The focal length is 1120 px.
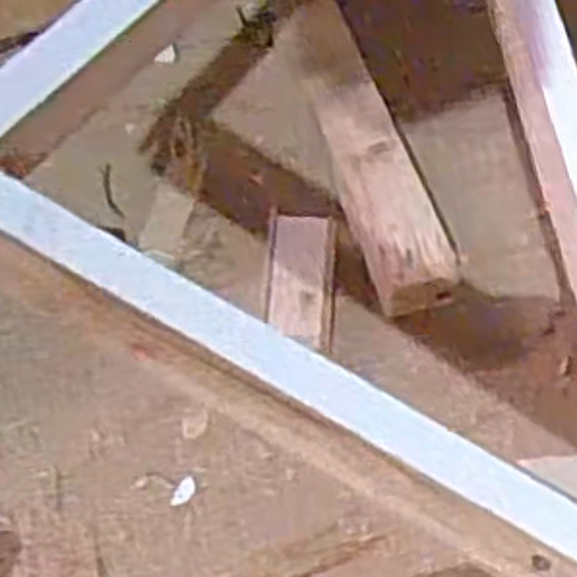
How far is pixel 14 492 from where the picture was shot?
279 millimetres

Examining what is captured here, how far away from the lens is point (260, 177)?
324mm

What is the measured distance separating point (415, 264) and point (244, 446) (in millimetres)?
64

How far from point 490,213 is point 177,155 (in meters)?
0.09

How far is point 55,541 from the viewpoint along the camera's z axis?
27.2 cm

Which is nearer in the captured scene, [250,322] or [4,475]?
[250,322]

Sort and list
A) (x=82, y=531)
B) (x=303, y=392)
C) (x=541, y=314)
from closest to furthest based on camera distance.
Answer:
(x=303, y=392), (x=82, y=531), (x=541, y=314)

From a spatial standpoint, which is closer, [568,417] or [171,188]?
[568,417]

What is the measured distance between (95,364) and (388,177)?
0.09m

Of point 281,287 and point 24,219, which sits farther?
point 281,287

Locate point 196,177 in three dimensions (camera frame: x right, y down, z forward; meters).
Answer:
(-0.026, -0.032, 0.325)

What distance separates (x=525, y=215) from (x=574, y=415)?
0.06 m

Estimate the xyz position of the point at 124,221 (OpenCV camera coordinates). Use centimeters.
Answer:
(-4.5, -1.9, 31.6)

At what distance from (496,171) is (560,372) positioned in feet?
0.22

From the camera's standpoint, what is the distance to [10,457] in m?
0.28

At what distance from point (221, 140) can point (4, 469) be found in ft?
0.37

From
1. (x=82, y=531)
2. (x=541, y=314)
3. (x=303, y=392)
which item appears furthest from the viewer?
(x=541, y=314)

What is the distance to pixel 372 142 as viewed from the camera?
0.31 metres

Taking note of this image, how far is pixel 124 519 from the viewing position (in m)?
0.28

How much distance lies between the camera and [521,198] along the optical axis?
1.059 ft

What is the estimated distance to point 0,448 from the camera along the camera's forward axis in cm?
28.6

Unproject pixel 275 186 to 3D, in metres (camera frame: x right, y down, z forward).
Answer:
(-0.004, -0.029, 0.322)

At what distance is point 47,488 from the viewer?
279 mm
